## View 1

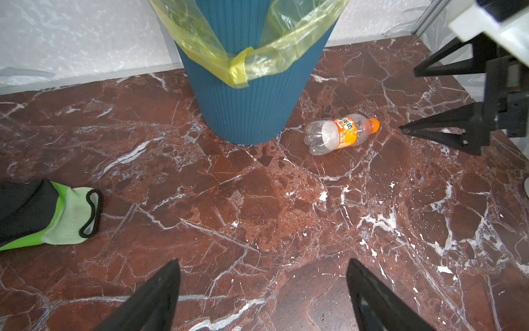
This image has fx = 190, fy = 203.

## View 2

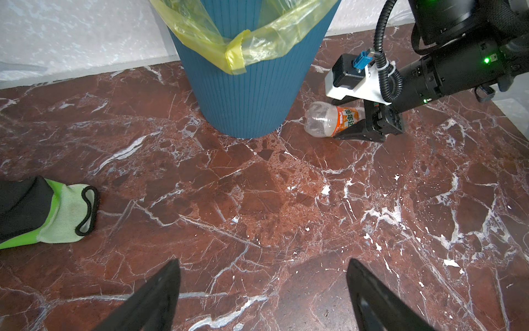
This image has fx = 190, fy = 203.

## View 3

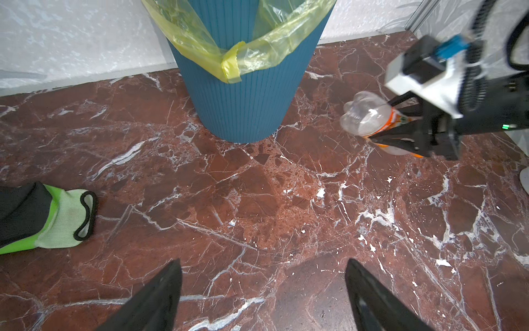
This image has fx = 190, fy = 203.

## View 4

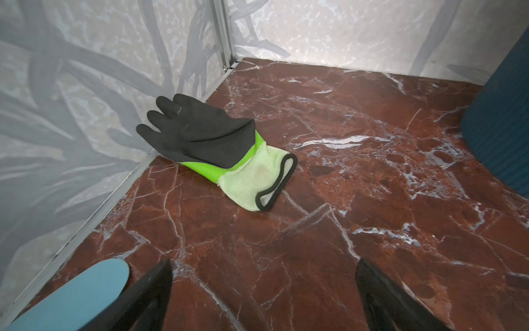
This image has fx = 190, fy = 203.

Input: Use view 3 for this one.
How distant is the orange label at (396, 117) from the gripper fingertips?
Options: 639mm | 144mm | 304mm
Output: 304mm
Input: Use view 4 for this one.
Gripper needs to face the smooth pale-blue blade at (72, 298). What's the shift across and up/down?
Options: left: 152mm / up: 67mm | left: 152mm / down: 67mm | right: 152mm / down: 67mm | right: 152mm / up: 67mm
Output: left: 152mm / down: 67mm
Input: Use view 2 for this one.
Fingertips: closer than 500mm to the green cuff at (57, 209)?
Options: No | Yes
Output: Yes
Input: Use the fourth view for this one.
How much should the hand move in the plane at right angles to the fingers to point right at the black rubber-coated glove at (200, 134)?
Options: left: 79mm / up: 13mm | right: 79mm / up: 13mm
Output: left: 79mm / up: 13mm
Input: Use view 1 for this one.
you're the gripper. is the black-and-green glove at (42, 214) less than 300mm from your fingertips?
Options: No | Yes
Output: No
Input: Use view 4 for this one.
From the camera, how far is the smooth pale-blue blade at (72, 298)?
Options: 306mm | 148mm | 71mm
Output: 148mm
